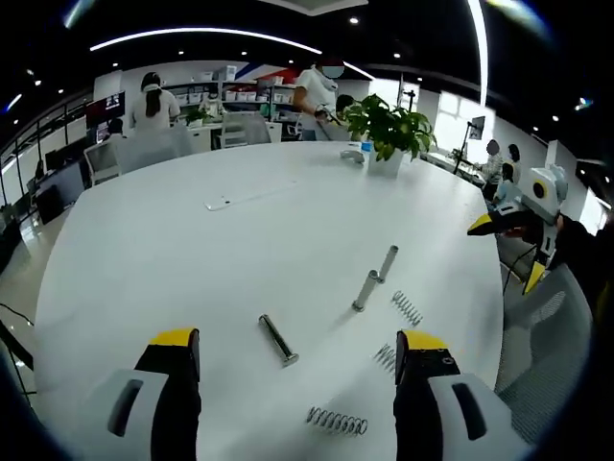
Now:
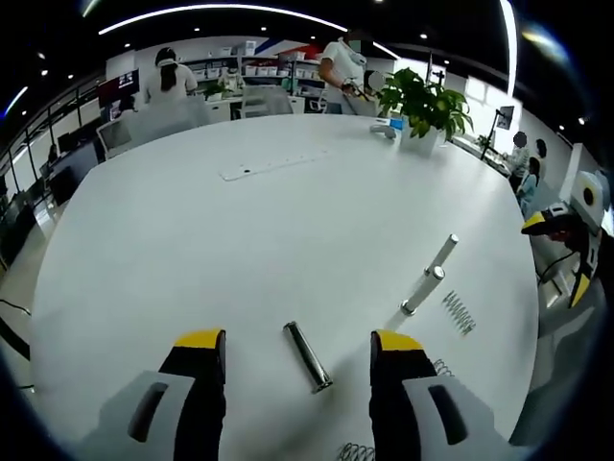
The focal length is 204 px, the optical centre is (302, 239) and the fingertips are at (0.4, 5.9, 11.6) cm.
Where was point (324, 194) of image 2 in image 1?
[294, 220]
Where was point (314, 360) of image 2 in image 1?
[283, 340]
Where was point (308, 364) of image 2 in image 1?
[279, 342]
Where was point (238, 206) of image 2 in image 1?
[221, 232]
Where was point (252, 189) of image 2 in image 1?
[232, 216]
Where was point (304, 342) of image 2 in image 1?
[274, 328]
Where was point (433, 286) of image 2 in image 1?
[372, 286]
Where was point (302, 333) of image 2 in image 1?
[272, 322]
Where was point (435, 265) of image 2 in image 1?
[381, 270]
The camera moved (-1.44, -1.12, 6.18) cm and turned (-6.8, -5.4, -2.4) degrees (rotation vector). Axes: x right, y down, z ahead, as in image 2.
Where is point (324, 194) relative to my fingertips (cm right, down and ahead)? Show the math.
Same point in image 1: (294, 220)
Lens distortion: small
With the camera's turn undone = (294, 220) rotated by (6.8, 5.4, 2.4) degrees = (315, 195)
Disparity in x = 315 - 324 = -9 px, too small to triangulate
Depth by eye: about 31.5 cm
Right of the camera: about 3.6 cm
Down from the camera: about -7.1 cm
From the fingertips = (right, down, depth) - fingertips = (3.6, -7.1, 31.5) - (0.4, 5.9, 11.6) = (3.2, -13.0, 19.9) cm
Between the fingers? no
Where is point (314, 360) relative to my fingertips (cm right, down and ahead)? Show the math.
Same point in image 1: (283, 340)
Lens distortion: too large to triangulate
Depth by eye: about 13.0 cm
Right of the camera: about 0.9 cm
Down from the camera: about 8.9 cm
From the fingertips = (right, down, depth) - fingertips = (0.9, 8.9, 13.0) - (0.4, 5.9, 11.6) = (0.5, 3.0, 1.4) cm
Between the fingers? no
